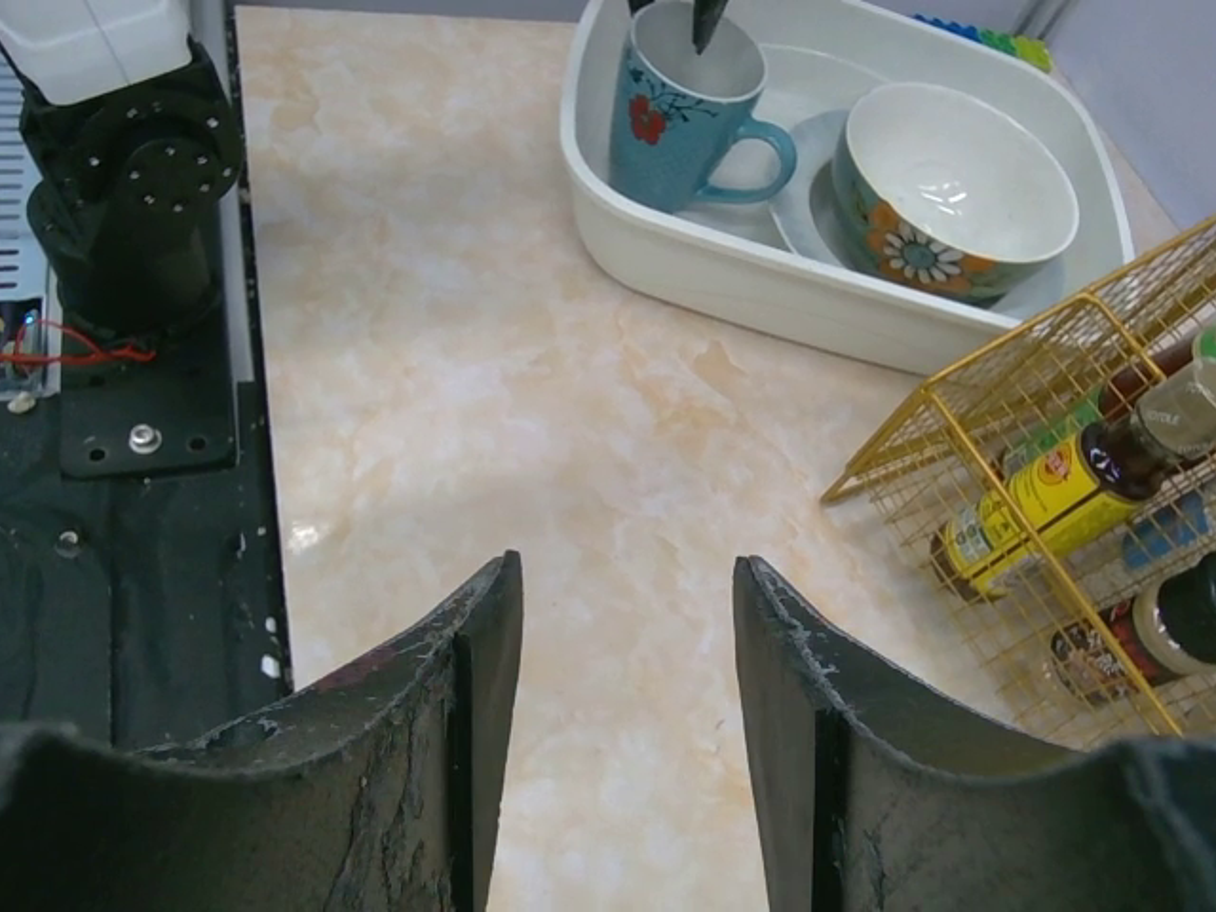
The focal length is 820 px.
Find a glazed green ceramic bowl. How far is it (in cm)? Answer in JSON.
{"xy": [954, 194], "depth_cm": 53.7}
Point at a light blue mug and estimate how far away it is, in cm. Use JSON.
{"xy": [686, 94], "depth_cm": 43.1}
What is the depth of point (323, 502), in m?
0.38
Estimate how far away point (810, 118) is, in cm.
55.5
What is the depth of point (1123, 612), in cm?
34.1
